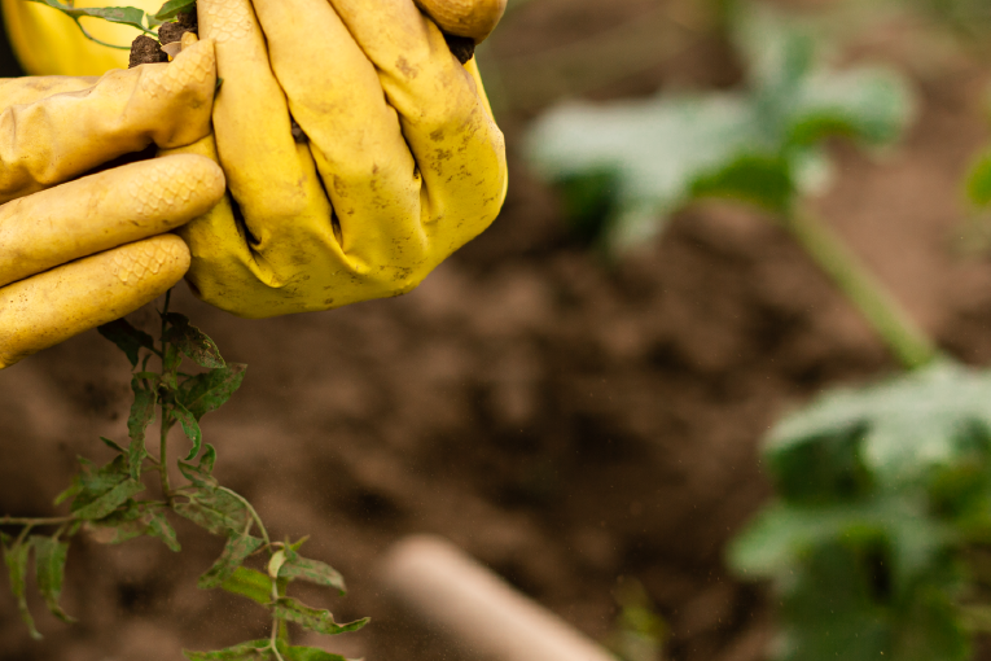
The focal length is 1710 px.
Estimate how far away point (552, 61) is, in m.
1.137
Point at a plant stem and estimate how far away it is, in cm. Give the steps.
Location: (860, 287)
Edges: (789, 206), (928, 362)
Span in the image = sqrt((928 - 789)^2 + (362 - 206)^2) = 209 px
Real span ≈ 10.1 cm
Distance = focal length * real span / span in the image = 1710 * 10.1 / 209 = 82.6 cm
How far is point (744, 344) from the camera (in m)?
0.896
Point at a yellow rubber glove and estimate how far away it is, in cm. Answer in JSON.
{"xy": [312, 70], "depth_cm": 48.1}
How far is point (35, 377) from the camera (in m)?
0.706
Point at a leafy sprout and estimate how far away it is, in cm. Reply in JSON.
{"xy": [140, 516], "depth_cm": 50.1}
